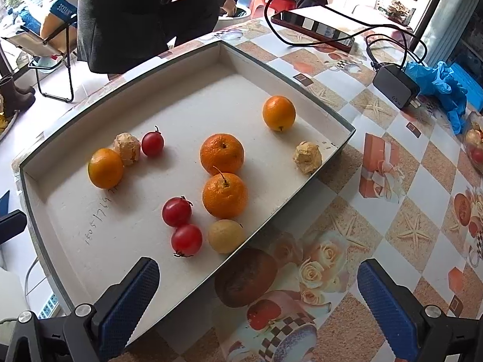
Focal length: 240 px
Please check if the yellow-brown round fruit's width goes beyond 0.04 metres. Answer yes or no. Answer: No
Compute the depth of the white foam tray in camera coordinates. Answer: 0.174 metres
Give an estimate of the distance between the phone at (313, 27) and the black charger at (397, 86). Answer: 0.206 metres
